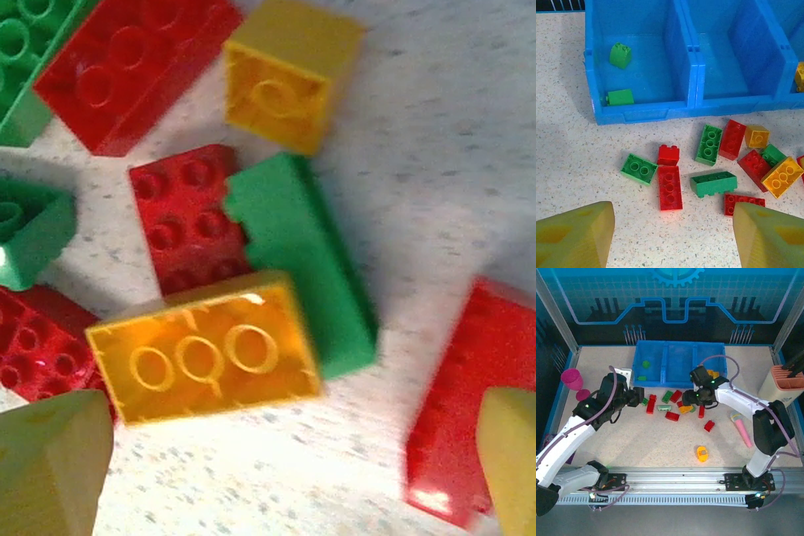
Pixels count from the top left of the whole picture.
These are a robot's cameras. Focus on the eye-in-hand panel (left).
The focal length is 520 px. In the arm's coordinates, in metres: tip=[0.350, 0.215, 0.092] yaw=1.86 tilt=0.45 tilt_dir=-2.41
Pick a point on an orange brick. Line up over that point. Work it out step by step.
Orange brick: at (204, 361)
Going straight down, the gripper lands at: (322, 354)
Offset right in the image ~ -0.032 m
Offset up in the image ~ -0.004 m
Image right, in the arm's axes = (cos(yaw), sin(yaw)) = (cos(1.86), sin(1.86)) = (-0.285, 0.958)
Image up, in the arm's axes = (-sin(yaw), cos(yaw)) = (-0.958, -0.285)
Move = offset right * image right + offset up * image up = -0.032 * (-0.285, 0.958) + (-0.004) * (-0.958, -0.285) = (0.013, -0.030) m
Goal = tip + move = (0.350, 0.215) + (0.013, -0.030) = (0.363, 0.185) m
Distance to move = sqrt(0.013**2 + (-0.030)**2) = 0.033 m
Lined up before moving (within 0.02 m)? 0.033 >= 0.02, so no
